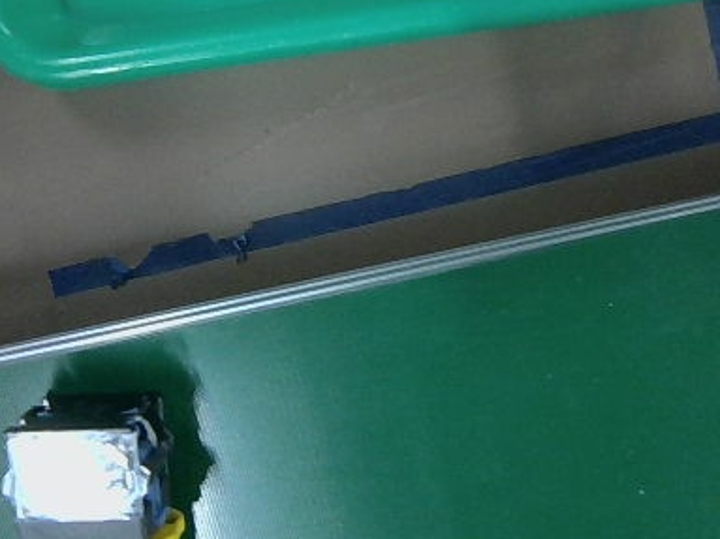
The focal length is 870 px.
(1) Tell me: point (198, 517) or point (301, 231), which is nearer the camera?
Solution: Point (198, 517), it seems.
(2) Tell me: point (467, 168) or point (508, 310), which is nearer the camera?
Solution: Point (508, 310), it seems.
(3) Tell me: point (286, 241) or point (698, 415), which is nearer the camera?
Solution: Point (698, 415), it seems.
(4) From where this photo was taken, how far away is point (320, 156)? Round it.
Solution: Depth: 31 cm.
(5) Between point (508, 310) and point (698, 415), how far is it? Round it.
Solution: They're about 6 cm apart.
